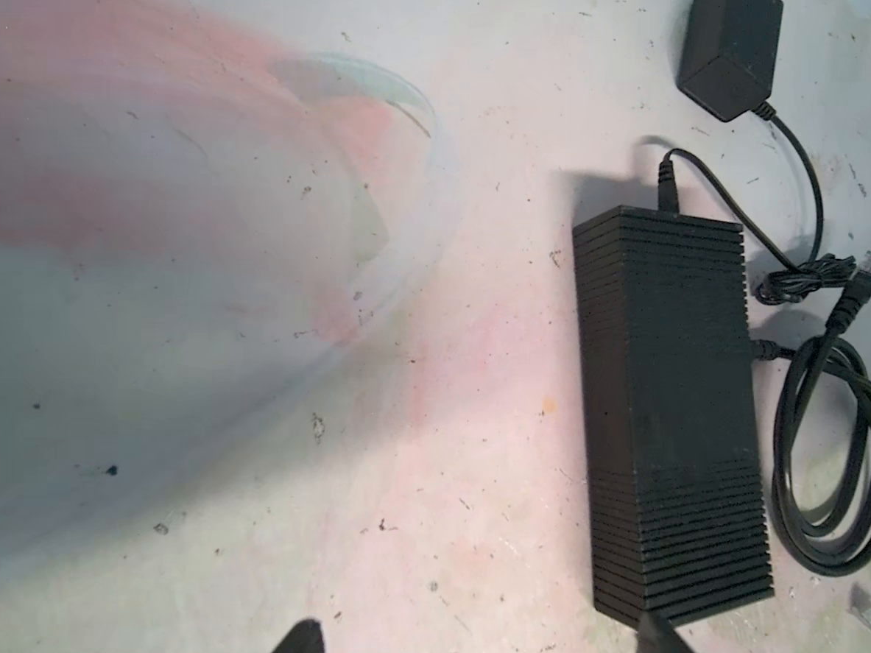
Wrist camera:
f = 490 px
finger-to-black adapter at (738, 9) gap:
0.263 m
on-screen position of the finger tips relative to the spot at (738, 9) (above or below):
below
